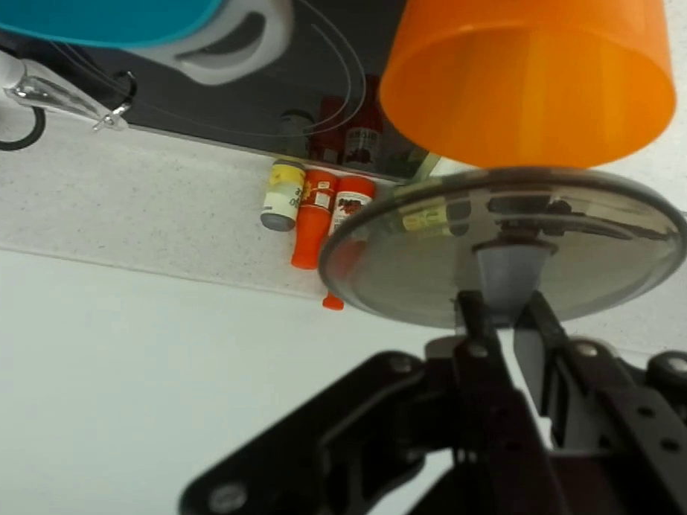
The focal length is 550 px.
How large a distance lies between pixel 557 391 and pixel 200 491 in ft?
0.276

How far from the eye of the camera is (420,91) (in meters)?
0.142

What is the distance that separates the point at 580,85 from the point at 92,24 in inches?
5.04

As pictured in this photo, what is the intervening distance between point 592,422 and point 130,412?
0.427m

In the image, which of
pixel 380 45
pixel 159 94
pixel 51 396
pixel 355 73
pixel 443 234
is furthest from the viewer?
pixel 51 396

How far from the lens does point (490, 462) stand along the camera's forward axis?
0.268 feet

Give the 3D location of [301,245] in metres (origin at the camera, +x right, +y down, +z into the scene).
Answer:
(-0.034, -0.009, 0.446)

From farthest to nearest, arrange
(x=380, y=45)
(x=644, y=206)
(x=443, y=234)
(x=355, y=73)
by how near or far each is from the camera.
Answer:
(x=355, y=73) > (x=380, y=45) > (x=443, y=234) > (x=644, y=206)

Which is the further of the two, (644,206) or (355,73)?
(355,73)

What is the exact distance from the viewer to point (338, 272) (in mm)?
169

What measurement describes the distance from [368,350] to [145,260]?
0.199 meters

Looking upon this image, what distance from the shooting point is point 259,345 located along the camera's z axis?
467 mm

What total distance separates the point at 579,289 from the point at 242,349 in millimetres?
344

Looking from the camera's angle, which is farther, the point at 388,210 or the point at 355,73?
the point at 355,73

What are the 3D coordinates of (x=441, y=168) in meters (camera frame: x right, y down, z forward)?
(0.072, -0.066, 0.398)

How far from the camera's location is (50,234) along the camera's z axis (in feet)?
1.524

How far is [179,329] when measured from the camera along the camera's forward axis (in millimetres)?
464

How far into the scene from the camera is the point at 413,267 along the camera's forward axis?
16.1 centimetres

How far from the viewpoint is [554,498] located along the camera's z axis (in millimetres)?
72

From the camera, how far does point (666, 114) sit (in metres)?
0.129

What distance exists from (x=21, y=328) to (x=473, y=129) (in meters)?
0.427

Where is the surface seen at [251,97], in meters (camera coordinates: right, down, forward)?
(-0.057, -0.100, 0.347)

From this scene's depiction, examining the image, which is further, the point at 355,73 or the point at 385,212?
the point at 355,73
